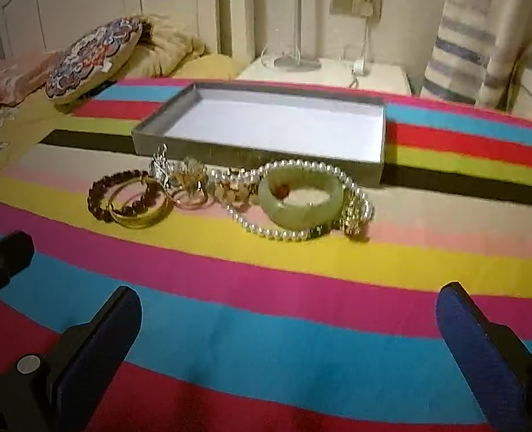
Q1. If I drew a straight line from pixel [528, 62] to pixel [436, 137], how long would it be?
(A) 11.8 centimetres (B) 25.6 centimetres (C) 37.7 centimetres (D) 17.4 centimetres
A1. C

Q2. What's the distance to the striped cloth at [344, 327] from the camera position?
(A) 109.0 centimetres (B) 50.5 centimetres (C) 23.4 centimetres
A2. C

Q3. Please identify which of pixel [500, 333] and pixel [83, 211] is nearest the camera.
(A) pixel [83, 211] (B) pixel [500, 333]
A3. B

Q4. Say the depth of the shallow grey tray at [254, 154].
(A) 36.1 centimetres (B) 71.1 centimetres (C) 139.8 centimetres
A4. A

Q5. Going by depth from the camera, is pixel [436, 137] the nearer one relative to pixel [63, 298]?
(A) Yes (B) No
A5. B

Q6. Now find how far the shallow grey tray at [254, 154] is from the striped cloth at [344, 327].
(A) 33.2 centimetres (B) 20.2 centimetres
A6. B

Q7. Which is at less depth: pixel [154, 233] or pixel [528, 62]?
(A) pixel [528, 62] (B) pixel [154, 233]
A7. B

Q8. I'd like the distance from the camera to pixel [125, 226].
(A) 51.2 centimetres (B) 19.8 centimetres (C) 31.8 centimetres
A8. C

